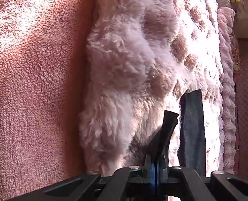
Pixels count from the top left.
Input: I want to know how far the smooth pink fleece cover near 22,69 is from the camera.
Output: Maybe 118 millimetres.
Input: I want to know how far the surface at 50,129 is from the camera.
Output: Maybe 129 millimetres.
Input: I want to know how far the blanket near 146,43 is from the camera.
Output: Maybe 168 millimetres.
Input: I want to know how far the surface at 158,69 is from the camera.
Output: Maybe 189 millimetres.
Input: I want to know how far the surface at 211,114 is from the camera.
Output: Maybe 453 millimetres.
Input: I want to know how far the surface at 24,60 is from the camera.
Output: Maybe 119 millimetres.
